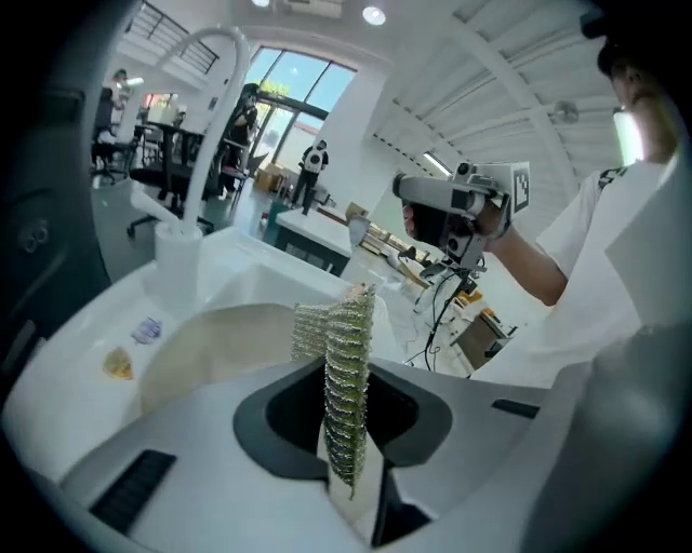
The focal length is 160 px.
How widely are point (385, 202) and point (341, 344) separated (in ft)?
16.116

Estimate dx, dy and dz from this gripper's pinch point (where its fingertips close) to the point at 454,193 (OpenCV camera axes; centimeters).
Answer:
(11.1, -14.0, 3.0)

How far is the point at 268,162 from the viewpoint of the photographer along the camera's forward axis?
12.646 ft

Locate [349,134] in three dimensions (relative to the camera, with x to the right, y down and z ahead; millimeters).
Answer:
(222, -3634, 3371)

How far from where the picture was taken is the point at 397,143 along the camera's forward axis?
3171 millimetres

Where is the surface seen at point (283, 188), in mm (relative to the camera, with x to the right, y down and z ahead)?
(-1528, -2364, 3916)

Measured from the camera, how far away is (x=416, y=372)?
7.5cm

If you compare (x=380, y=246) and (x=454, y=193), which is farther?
(x=380, y=246)

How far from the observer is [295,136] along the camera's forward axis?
140.45 inches

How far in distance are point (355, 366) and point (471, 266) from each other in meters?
0.222

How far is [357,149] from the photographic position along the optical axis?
357.9 cm

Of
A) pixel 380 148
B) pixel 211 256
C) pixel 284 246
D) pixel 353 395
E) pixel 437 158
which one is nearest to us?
pixel 353 395

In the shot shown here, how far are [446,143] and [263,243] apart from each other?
3509mm

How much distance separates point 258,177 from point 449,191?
4789mm

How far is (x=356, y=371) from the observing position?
0.075 m

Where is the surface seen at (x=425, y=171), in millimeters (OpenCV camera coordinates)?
(2380, -2986, 3828)

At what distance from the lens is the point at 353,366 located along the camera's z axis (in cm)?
7.6

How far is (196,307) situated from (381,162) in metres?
4.899

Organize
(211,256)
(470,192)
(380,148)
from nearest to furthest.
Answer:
(470,192) → (211,256) → (380,148)

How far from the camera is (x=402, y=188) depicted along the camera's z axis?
0.484ft

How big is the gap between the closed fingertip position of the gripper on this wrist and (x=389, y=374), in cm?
4.0

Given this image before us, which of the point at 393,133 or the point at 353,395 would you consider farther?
the point at 393,133

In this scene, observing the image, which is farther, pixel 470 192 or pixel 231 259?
pixel 231 259

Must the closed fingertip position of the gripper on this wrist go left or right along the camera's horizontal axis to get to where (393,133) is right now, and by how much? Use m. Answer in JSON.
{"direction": "right", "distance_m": 1.133}

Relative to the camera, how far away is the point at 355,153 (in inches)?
143.08

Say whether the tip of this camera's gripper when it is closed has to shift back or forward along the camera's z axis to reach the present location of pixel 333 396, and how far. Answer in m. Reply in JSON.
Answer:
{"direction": "back", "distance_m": 0.034}

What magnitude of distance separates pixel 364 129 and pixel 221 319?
5.007 m
